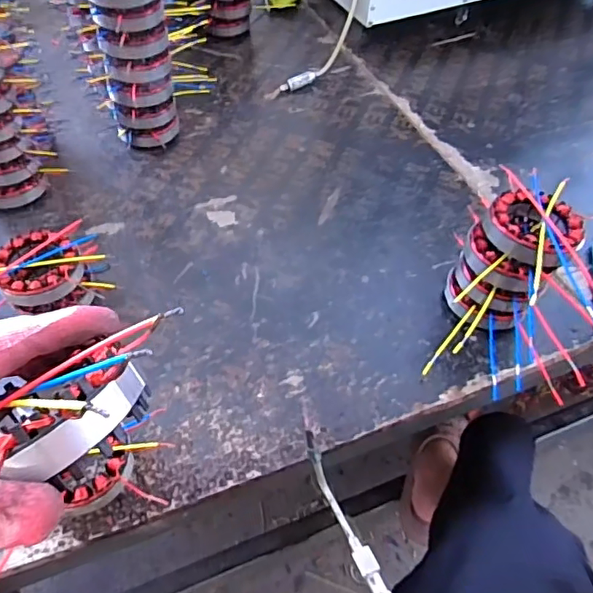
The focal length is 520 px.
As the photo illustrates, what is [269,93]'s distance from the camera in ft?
2.738

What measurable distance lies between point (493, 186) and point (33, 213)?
0.608 m

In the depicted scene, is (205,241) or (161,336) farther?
(205,241)

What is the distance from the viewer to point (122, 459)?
443 millimetres

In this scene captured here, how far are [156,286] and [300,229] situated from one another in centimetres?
19.3

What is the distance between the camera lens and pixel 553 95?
0.876 meters

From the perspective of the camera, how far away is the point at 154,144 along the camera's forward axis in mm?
719

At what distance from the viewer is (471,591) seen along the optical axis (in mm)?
427

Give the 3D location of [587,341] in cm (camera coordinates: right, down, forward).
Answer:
(30.2, 4.4, 56.5)

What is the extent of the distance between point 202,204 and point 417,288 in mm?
294

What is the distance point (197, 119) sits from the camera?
793 millimetres

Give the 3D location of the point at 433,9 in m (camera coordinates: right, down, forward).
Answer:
(0.237, -0.508, 0.917)

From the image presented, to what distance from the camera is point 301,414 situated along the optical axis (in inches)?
19.99

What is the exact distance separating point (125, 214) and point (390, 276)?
0.342m

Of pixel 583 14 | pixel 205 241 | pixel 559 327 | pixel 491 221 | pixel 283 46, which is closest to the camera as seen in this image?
pixel 491 221

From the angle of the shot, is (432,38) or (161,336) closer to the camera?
(161,336)

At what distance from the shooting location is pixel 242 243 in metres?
0.642

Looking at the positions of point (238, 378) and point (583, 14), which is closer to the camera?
point (238, 378)

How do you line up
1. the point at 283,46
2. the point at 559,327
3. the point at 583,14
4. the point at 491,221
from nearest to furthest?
the point at 491,221, the point at 559,327, the point at 283,46, the point at 583,14

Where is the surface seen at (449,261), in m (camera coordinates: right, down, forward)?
(0.178, -0.044, 0.629)

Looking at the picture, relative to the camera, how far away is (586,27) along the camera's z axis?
104.3 centimetres

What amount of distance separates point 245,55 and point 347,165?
1.112 ft

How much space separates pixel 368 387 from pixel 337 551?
54.5 cm
